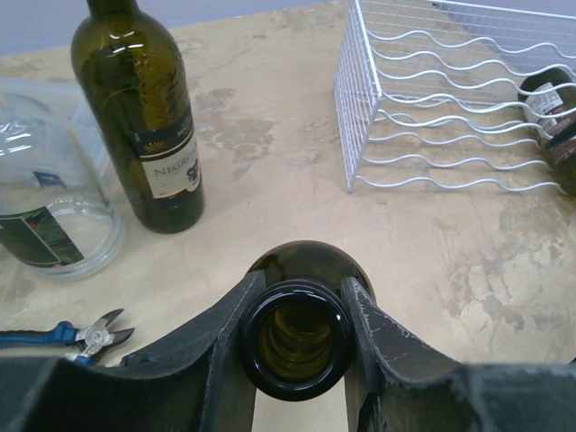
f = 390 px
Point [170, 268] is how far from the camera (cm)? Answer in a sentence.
From the viewpoint of this photo, point [170, 268] is 40.3 centimetres away.

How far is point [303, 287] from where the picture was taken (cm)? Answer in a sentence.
The distance from the camera to point [303, 287] is 10.7 centimetres.

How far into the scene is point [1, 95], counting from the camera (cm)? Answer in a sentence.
The range from the camera to point [1, 95] is 27.0 centimetres.

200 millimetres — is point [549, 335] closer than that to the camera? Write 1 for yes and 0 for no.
0

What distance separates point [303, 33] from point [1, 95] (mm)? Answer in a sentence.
The actual distance between point [303, 33] and point [1, 95] is close to 517 millimetres.

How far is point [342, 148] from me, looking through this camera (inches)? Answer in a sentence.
The camera sees point [342, 148] at a depth of 20.1 inches.

